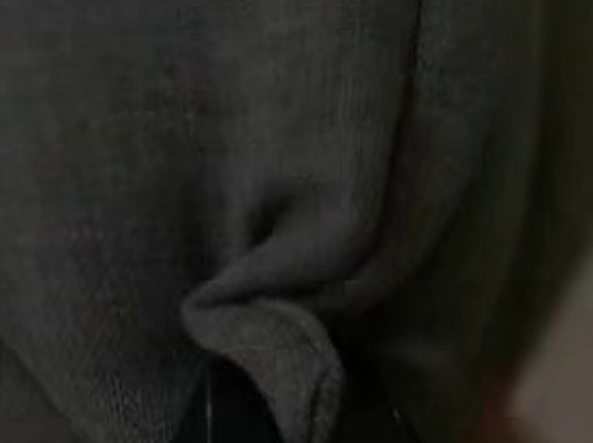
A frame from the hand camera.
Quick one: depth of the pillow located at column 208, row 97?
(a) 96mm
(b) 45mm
a
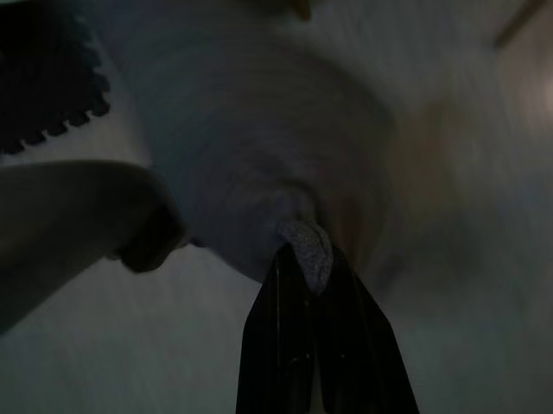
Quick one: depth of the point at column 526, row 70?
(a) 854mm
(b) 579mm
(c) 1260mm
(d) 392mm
b
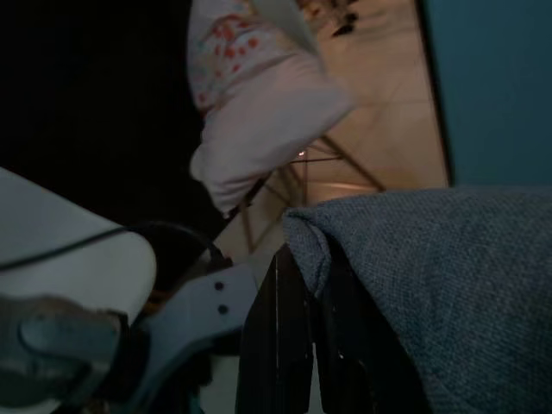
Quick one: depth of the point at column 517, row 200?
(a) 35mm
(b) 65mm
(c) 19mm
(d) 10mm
b
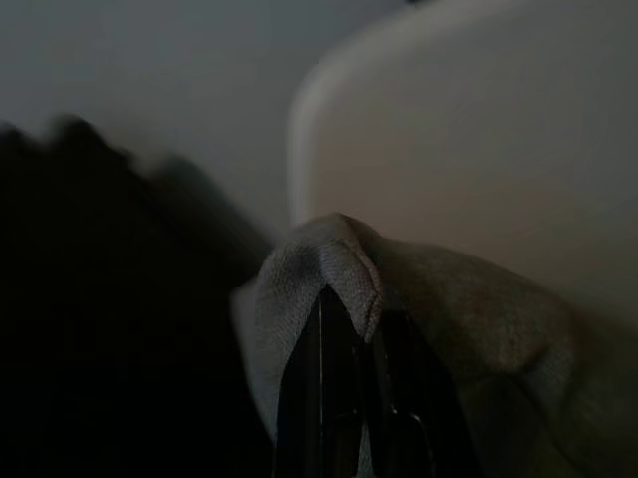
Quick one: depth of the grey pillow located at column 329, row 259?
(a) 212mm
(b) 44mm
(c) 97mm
c
